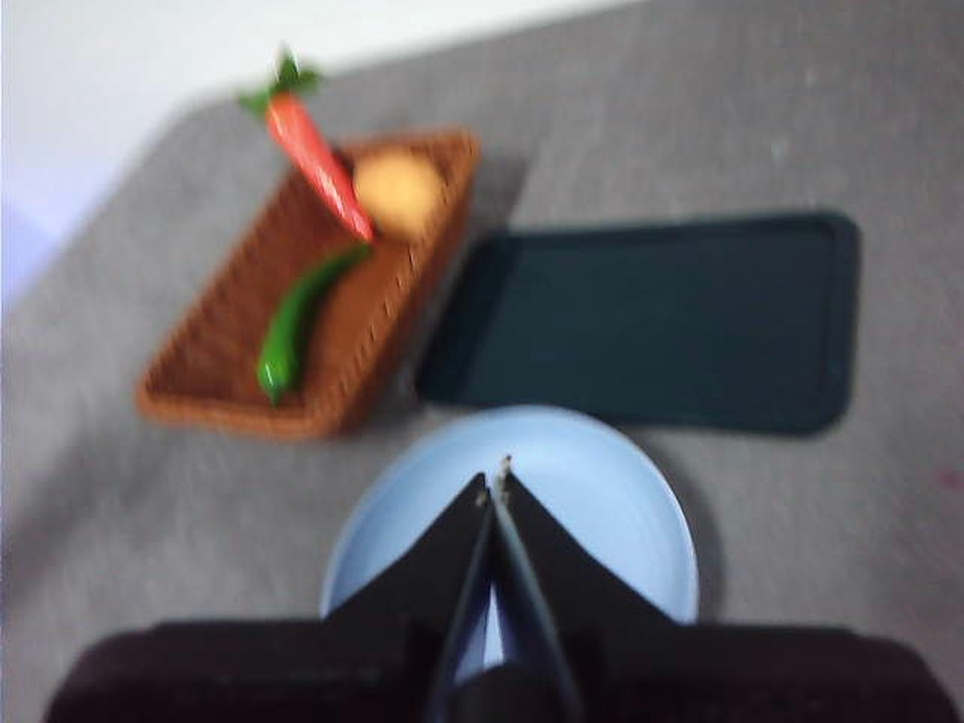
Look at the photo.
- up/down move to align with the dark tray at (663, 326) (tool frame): down: 0.060 meters
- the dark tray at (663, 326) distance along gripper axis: 0.292 meters
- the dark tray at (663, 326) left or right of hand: right
